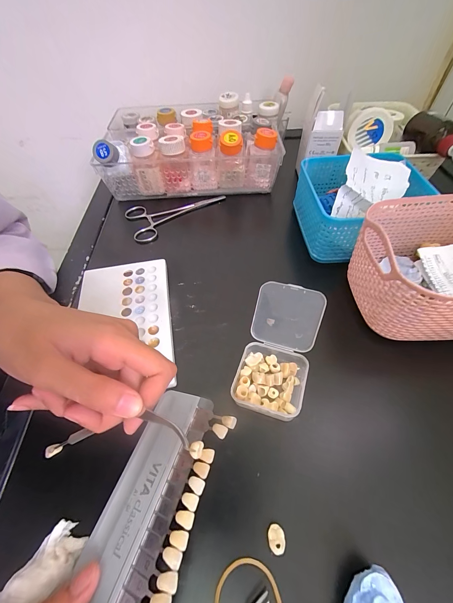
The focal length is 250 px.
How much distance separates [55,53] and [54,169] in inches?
8.36

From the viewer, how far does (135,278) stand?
11.34 inches

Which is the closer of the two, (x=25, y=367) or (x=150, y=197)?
(x=25, y=367)

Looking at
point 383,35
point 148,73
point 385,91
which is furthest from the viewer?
point 148,73

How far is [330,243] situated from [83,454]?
0.421 metres

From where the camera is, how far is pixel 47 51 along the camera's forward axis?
1.487 ft

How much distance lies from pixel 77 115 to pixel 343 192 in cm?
55.4

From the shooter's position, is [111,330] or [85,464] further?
[85,464]

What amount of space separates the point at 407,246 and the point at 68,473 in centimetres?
49.9

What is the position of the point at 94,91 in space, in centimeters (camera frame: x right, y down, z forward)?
(-25.3, -40.3, 48.8)

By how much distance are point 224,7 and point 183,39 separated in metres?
0.150

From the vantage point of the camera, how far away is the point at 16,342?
0.493ft

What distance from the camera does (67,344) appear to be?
15.1 cm

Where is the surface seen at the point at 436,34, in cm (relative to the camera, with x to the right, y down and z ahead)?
(35.4, -45.0, 42.7)

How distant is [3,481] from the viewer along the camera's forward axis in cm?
18.8

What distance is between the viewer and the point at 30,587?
14.3 centimetres

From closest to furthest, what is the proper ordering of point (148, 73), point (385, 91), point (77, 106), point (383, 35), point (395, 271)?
point (395, 271) < point (383, 35) < point (77, 106) < point (385, 91) < point (148, 73)

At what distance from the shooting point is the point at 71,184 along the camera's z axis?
2.022ft

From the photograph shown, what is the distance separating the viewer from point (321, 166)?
1.090 ft

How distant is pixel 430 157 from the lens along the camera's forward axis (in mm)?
329

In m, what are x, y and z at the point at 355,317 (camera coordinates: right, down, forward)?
(0.165, 0.020, 0.324)

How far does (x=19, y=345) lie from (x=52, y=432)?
280 mm
